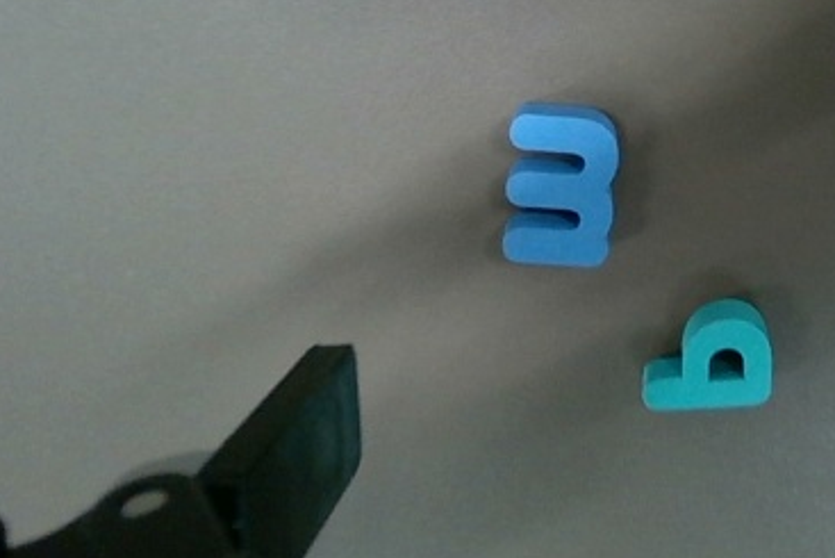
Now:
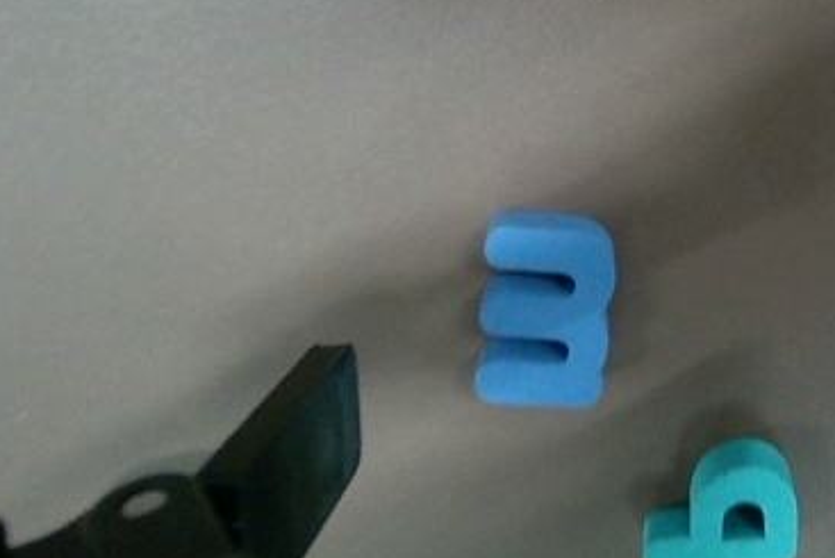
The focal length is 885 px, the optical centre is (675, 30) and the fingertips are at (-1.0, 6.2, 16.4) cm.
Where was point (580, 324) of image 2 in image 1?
[589, 197]
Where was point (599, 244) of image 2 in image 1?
[604, 131]
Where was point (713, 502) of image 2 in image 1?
[701, 348]
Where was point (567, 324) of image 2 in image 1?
[578, 197]
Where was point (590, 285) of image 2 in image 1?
[597, 165]
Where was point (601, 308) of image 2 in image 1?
[606, 184]
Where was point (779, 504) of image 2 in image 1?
[756, 351]
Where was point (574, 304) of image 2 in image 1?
[584, 180]
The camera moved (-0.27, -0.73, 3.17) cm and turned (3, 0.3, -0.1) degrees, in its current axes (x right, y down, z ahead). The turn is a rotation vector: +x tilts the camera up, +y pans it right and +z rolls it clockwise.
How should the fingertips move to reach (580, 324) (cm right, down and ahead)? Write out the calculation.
Same point in image 1: (589, 197)
Lens distortion: small
Corrected for the turn = (589, 197) rotated by (-3, -0.3, 0.1) degrees = (583, 245)
Shift in y = 245 − 324 = -79 px
Pixels from centre = 245 − 30 = 215 px
Depth = (focal length × move down − pixels from centre × move ahead) / shift = (885 × (-0.73) − 215 × 3.17) / (-79) = (-646.05 − 681.55) / (-79) = -1327.6 / (-79) = 16.8 cm
Right of the camera = (x − centre x) × depth / focal length = (580 − 675) × 16.8 / 885 = -1.8 cm
Down from the camera = (y − centre y) × depth / focal length = (324 − 30) × 16.8 / 885 = 5.6 cm
Offset = (right, down, depth) − fingertips = (-1.8, 5.6, 16.8) − (-1.0, 6.2, 16.4) = (-0.8, -0.6, 0.4) cm
If I closed now, would that point be between the fingertips? yes
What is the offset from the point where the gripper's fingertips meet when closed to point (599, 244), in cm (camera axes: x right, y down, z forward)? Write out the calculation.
Same point in image 1: (604, 131)
Lens distortion: small
Corrected for the turn = (604, 131) rotated by (-3, -0.3, 0.1) degrees = (599, 178)
Shift in y = 178 − 244 = -66 px
Pixels from centre = 178 − 30 = 148 px
Depth = (focal length × move down − pixels from centre × move ahead) / shift = (885 × (-0.73) − 148 × 3.17) / (-66) = (-646.05 − 469.16) / (-66) = -1115.21 / (-66) = 16.9 cm
Right of the camera = (x − centre x) × depth / focal length = (599 − 675) × 16.9 / 885 = -1.5 cm
Down from the camera = (y − centre y) × depth / focal length = (244 − 30) × 16.9 / 885 = 4.1 cm
Offset = (right, down, depth) − fingertips = (-1.5, 4.1, 16.9) − (-1.0, 6.2, 16.4) = (-0.5, -2.1, 0.5) cm
If I closed now, would that point be between the fingertips? no
